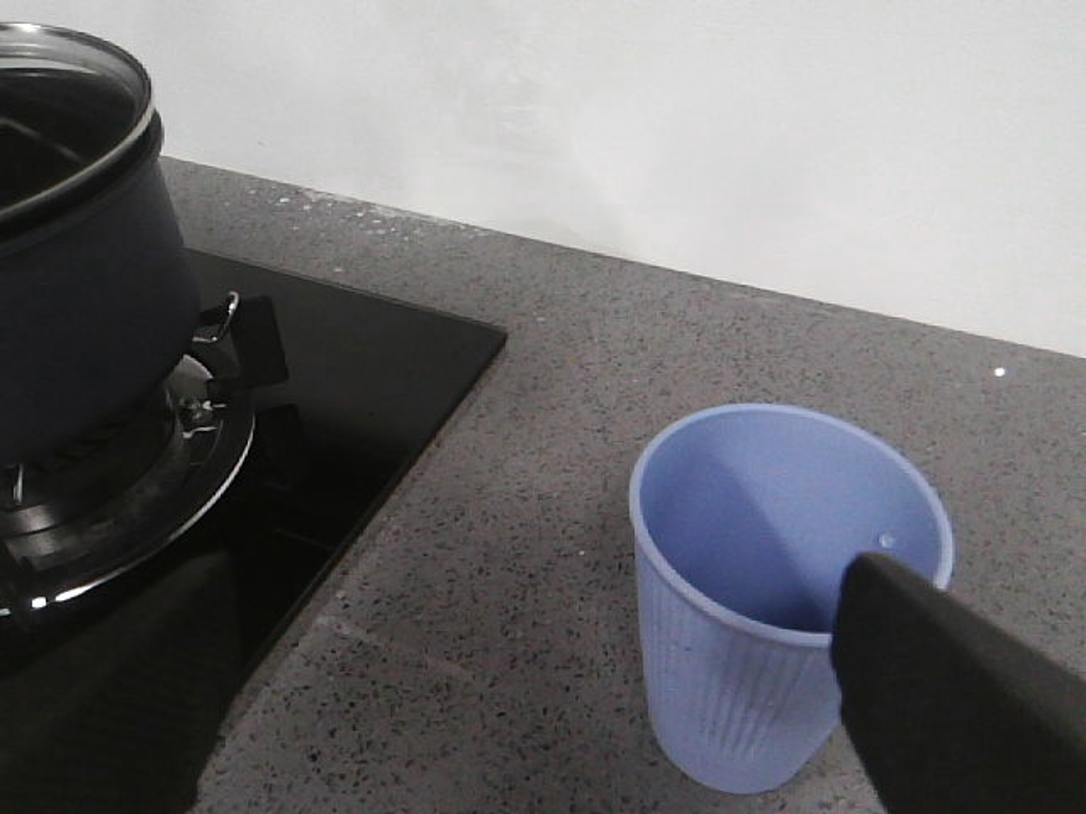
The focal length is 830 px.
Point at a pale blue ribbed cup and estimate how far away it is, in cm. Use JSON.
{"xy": [755, 499], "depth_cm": 25.9}
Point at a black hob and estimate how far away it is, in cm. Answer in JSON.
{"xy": [129, 670], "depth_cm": 8.0}
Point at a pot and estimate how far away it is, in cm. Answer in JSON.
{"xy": [99, 301], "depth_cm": 27.5}
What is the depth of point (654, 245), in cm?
49.0
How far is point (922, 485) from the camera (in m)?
0.222
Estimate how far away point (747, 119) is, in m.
0.423
